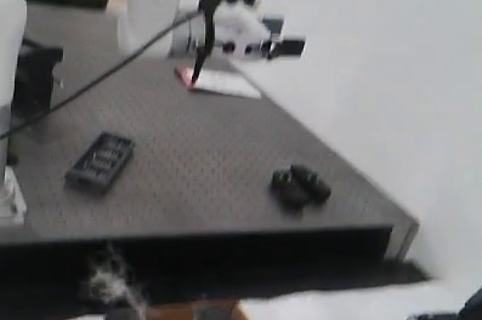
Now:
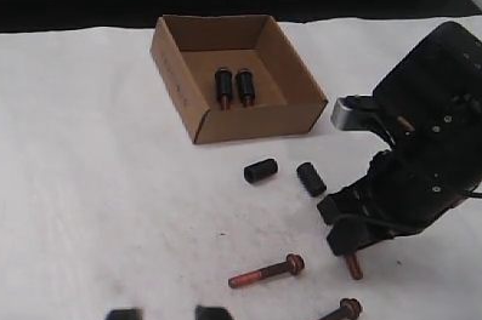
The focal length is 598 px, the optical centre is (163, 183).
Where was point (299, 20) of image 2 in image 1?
[265, 295]
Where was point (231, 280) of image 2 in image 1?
out of view
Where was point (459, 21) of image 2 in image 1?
[411, 287]
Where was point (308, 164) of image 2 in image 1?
out of view
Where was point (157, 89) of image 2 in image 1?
out of view
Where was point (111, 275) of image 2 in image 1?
out of view
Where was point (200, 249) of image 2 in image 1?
out of view
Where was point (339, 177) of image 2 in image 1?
out of view
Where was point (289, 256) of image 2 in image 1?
out of view
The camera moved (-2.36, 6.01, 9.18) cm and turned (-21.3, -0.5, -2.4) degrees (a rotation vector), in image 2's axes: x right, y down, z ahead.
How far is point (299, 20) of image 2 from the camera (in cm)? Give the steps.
Same point in image 1: (265, 295)
Lens distortion: small
With the camera's turn undone = (265, 295) rotated by (21.3, 0.5, 2.4) degrees = (270, 74)
Disparity in y = 74 - 20 = 54 px
Pixels from centre = 74 - 183 = -109 px
Depth = (focal length * move down - pixels from centre * move ahead) / disparity = (598 * 6.01 - (-109) * 9.18) / 54 = (3593.98 - (-1000.62)) / 54 = 4594.6 / 54 = 85.1 cm
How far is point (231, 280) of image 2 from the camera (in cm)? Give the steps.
Same point in image 1: out of view, so can't triangulate
Depth: about 53.4 cm
